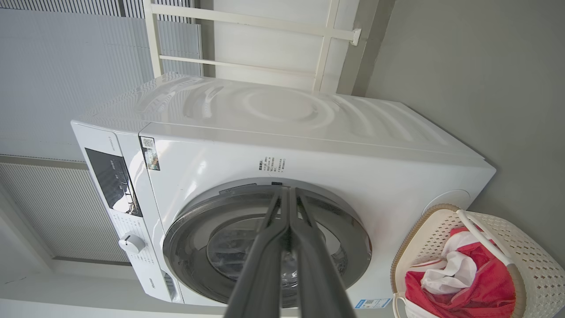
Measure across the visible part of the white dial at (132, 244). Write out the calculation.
Real size ~ 5.7 cm
Endpoints: (123, 235), (139, 251)
Size in the image = sqrt((139 - 123)**2 + (251 - 235)**2) = 23 px
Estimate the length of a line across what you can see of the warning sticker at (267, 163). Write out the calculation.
Real size ~ 5.0 cm
Endpoints: (258, 163), (284, 165)
Size in the image = sqrt((284 - 258)**2 + (165 - 163)**2) = 26 px
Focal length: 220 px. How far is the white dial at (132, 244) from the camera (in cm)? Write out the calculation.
Depth = focal length * real size / size in the image = 220 * 5.7 / 23 = 54.5 cm
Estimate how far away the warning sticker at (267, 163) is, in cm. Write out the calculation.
Depth = focal length * real size / size in the image = 220 * 5.0 / 26 = 42.3 cm
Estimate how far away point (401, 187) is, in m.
0.447
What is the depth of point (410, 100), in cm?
73.4
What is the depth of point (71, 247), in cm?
183.6
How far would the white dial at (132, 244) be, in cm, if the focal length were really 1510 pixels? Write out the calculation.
Depth = focal length * real size / size in the image = 1510 * 5.7 / 23 = 374.2 cm
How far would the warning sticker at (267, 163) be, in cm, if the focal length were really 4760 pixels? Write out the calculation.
Depth = focal length * real size / size in the image = 4760 * 5.0 / 26 = 915.4 cm
